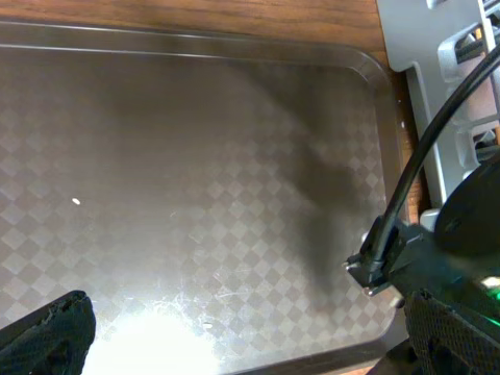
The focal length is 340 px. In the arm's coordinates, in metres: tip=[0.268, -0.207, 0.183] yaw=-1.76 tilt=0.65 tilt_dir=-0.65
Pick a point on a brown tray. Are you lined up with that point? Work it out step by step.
Brown tray: pixel (157, 168)
Where the gripper would land if lowered vertically: (171, 255)
Offset right in the image ≈ -0.012 m
Offset up in the image ≈ 0.070 m
Image right, in the arm's axes = (cos(yaw), sin(yaw)) = (cos(-1.76), sin(-1.76)) = (-0.188, -0.982)
Image up, in the arm's axes = (-sin(yaw), cos(yaw)) = (0.982, -0.188)
Move = offset right × image right + offset up × image up = -0.012 × (-0.188, -0.982) + 0.070 × (0.982, -0.188) = (0.071, -0.001) m
Goal = tip + move = (0.268, -0.207) + (0.071, -0.001) = (0.339, -0.208) m
Distance to move = √(0.071² + (-0.001)²) = 0.071 m
Lined up (within 0.02 m)? 0.071 ≥ 0.02, so no
